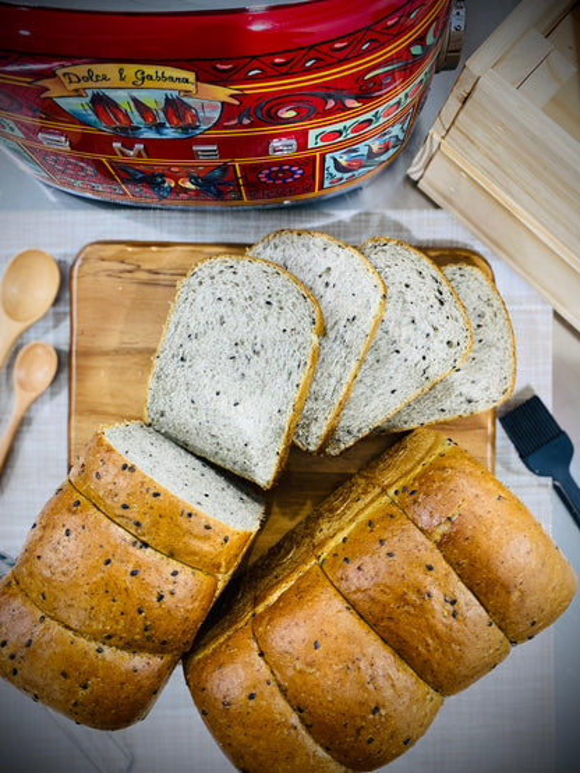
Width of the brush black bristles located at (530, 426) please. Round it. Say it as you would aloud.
Three centimetres
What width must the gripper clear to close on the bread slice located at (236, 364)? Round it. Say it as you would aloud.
Eleven centimetres
